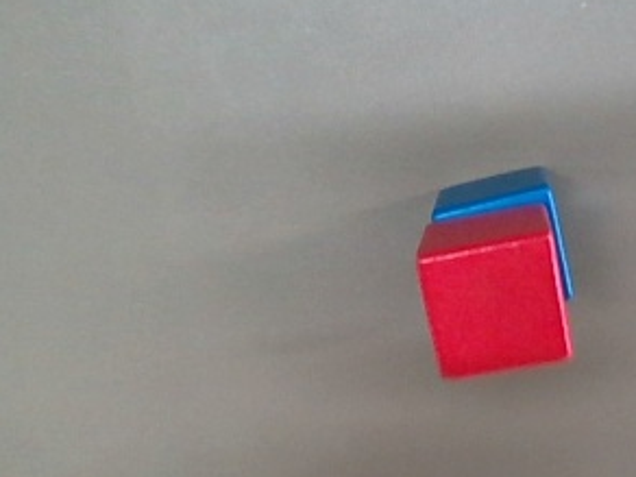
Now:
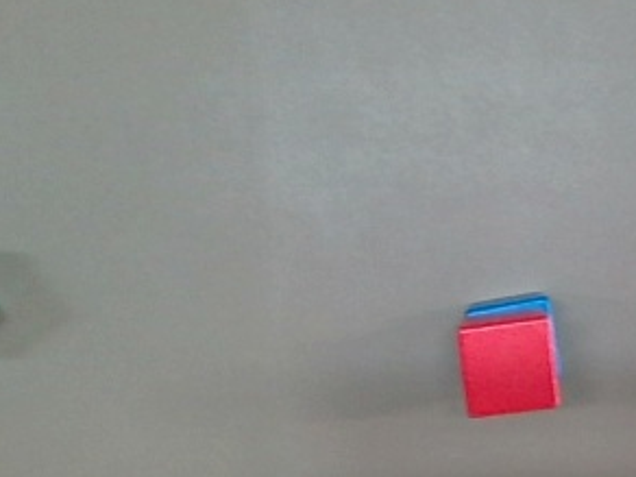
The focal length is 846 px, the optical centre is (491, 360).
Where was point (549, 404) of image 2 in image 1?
[557, 355]
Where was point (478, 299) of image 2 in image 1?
[452, 182]
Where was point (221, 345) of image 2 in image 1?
[108, 266]
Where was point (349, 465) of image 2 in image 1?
[301, 408]
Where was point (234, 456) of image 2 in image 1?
[151, 405]
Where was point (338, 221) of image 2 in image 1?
[242, 81]
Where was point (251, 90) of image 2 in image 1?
out of view
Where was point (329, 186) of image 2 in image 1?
[223, 29]
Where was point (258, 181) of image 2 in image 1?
[118, 29]
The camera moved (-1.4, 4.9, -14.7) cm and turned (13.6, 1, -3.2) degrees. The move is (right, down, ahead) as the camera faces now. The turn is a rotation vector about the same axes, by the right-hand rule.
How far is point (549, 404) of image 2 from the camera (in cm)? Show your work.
In image 1: (557, 355)
Lens distortion: small
Without the rotation = (557, 355) rotated by (-13.6, -1, 3.2) degrees = (538, 563)
Parallax in y = 563 - 404 = 159 px
Pixels from centre = 563 - 360 = 203 px
Depth = (focal length * move down - pixels from centre * move ahead) / parallax = (846 * 4.9 - 203 * (-14.7)) / 159 = (4145.4 - (-2984.1)) / 159 = 7129.5 / 159 = 44.8 cm
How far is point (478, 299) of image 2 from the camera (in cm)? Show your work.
In image 1: (452, 182)
Lens distortion: small
Without the rotation = (452, 182) rotated by (-13.6, -1, 3.2) degrees = (442, 383)
Parallax in y = 383 - 299 = 84 px
Pixels from centre = 383 - 360 = 23 px
Depth = (focal length * move down - pixels from centre * move ahead) / parallax = (846 * 4.9 - 23 * (-14.7)) / 84 = (4145.4 - (-338.1)) / 84 = 4483.5 / 84 = 53.4 cm
